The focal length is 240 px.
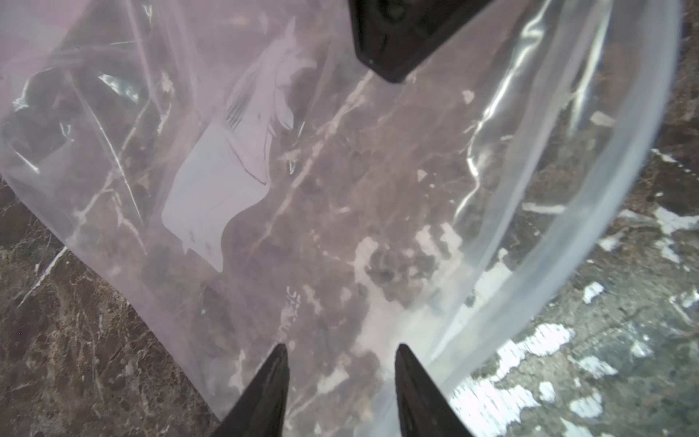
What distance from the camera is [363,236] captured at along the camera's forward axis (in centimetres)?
16.2

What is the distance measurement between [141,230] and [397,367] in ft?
0.780

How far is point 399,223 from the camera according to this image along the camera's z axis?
15.6 centimetres

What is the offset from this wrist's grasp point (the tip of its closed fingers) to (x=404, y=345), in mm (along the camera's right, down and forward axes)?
(25, -6, -2)

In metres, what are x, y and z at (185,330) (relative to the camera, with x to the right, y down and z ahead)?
(-0.124, 0.084, 0.196)

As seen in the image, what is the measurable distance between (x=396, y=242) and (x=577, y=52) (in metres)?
0.141

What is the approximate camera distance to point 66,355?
232 millimetres

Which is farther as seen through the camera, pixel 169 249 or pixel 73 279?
pixel 73 279

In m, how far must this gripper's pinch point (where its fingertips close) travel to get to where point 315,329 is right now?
0.076

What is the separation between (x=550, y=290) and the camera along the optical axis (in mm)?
131

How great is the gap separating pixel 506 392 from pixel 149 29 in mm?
392

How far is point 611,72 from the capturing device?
13.1cm

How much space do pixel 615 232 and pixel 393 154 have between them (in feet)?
0.397

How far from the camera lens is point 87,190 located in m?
0.242

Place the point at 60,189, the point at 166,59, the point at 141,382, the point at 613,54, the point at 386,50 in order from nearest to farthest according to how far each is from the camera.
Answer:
the point at 386,50
the point at 613,54
the point at 141,382
the point at 166,59
the point at 60,189

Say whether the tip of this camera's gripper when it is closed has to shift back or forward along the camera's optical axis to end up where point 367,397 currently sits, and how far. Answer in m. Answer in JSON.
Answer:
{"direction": "forward", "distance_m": 0.059}

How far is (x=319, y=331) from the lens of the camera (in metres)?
0.165

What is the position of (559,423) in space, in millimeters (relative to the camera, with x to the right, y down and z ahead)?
(113, 99, 126)

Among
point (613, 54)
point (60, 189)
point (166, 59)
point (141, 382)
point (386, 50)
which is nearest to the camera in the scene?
point (386, 50)

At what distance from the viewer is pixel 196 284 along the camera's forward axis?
7.73 inches

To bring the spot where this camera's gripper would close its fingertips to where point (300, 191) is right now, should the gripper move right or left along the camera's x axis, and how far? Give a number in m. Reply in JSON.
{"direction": "left", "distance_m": 0.028}

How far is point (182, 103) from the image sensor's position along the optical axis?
0.216m

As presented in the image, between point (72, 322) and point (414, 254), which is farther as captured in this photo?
point (72, 322)

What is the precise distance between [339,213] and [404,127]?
2.67 inches

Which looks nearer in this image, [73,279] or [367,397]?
[367,397]

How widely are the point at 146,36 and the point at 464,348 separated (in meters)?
0.362

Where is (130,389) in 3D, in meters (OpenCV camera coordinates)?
(-0.177, 0.136, 0.206)
